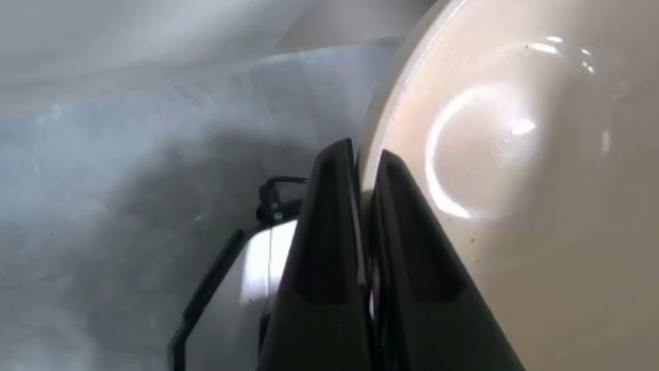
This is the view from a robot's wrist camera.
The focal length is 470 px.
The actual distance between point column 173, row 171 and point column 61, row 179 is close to 5.9 in.
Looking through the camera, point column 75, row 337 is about 26.1 in away.
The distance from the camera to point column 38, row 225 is 24.8 in.
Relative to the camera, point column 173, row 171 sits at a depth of 28.0 in.
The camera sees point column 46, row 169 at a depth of 24.8 in.
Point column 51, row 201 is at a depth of 25.0 in.
